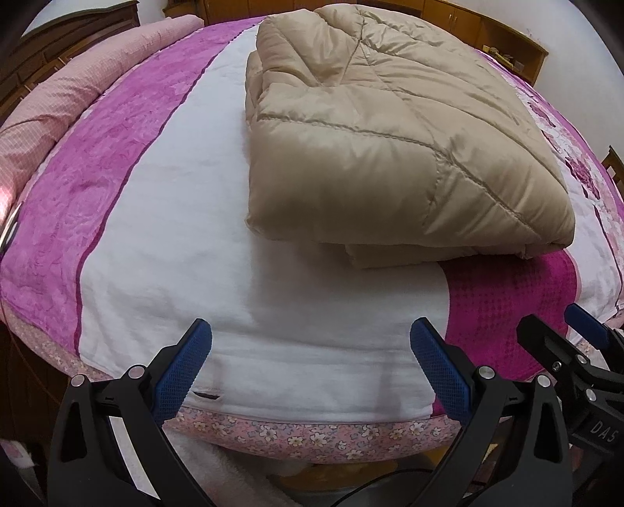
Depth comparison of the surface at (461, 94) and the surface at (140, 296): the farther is the surface at (140, 296).
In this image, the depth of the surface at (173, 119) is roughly 258 mm.
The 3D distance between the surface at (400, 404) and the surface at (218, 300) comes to 133 mm.
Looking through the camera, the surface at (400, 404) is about 121 mm away.
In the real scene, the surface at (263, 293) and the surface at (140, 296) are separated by 94 mm, point to point.
